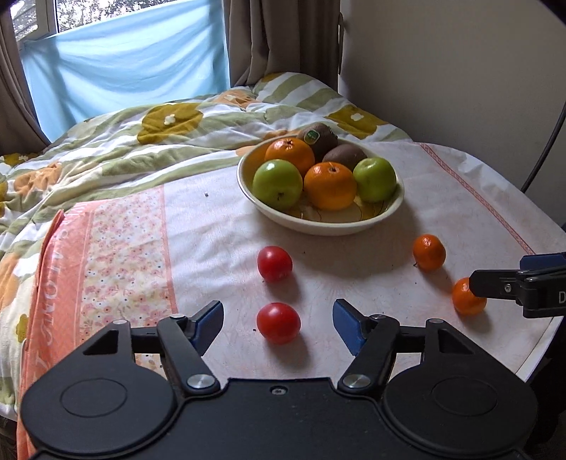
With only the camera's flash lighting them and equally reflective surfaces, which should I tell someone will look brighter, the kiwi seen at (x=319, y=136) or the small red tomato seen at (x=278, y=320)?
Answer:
the small red tomato
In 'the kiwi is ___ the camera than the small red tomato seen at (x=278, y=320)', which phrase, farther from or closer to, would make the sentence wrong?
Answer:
closer to
